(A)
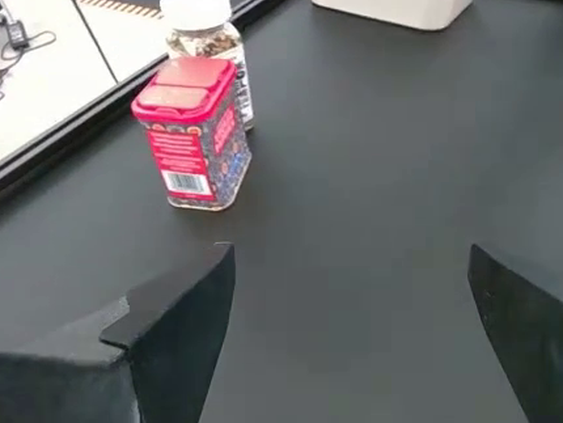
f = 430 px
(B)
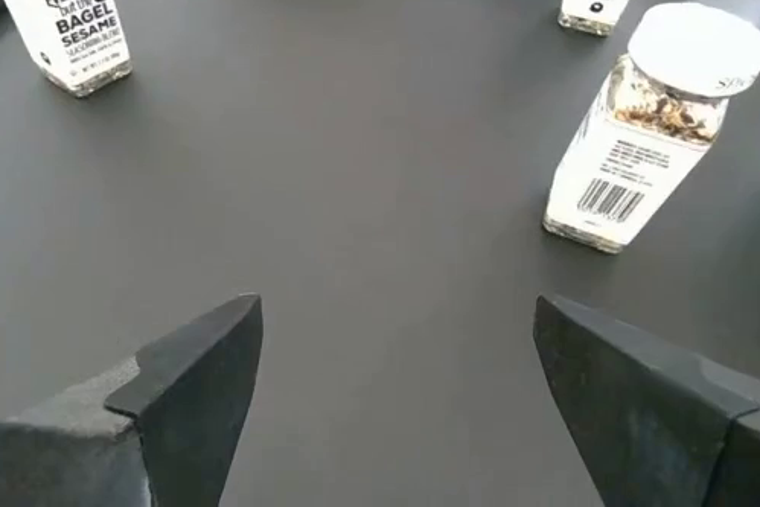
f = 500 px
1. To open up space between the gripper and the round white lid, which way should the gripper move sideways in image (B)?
left
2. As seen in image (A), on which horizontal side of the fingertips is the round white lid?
left
